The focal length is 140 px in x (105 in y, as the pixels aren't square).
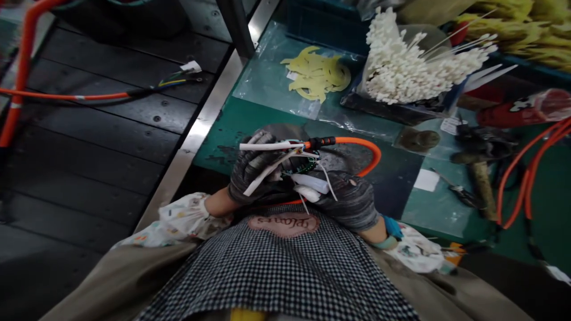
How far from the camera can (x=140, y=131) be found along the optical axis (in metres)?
0.332

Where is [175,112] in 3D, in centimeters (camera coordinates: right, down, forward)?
(-25.2, -15.1, 32.6)

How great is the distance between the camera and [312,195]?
210mm

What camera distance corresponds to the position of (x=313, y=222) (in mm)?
240

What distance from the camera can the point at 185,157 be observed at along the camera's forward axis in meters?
0.325

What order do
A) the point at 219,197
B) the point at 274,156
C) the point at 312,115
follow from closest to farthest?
the point at 274,156 → the point at 219,197 → the point at 312,115

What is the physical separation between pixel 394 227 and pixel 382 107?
0.296 metres

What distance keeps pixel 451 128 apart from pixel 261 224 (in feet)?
1.696

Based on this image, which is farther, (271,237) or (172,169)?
(172,169)

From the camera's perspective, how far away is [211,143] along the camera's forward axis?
32.3 cm

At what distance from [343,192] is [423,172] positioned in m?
0.295

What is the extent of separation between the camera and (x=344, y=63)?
0.329 meters

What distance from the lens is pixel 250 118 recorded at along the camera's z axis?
32.2cm

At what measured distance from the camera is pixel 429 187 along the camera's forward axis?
33.3 centimetres

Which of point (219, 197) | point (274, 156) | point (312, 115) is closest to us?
point (274, 156)

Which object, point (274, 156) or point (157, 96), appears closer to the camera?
point (274, 156)

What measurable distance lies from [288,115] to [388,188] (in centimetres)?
32.7

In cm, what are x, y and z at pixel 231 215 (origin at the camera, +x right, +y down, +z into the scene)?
(-11.4, 15.5, 30.4)

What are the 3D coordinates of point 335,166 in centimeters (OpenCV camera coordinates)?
(12.2, 1.6, 32.7)

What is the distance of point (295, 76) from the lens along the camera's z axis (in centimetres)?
32.5

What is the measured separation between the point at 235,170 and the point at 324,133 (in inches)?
9.14

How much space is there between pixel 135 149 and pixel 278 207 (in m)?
0.385

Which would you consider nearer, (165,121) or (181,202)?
(181,202)
